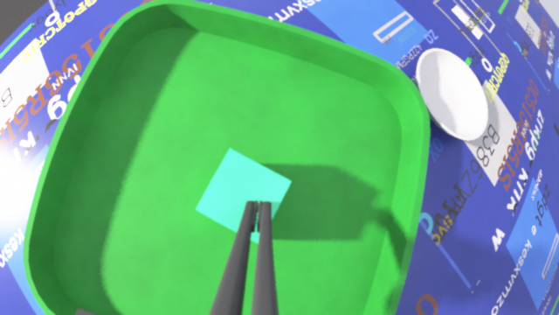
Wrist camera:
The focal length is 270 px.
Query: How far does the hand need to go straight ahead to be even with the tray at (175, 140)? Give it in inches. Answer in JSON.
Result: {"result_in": 2.3}
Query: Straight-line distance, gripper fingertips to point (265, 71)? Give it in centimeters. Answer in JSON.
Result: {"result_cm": 12.1}
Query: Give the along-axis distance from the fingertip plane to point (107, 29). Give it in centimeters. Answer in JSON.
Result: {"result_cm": 12.3}
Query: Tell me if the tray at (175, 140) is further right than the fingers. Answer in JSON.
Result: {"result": false}
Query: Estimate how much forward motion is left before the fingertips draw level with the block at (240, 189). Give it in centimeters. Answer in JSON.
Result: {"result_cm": 0.6}
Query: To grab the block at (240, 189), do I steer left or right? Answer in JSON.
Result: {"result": "left"}
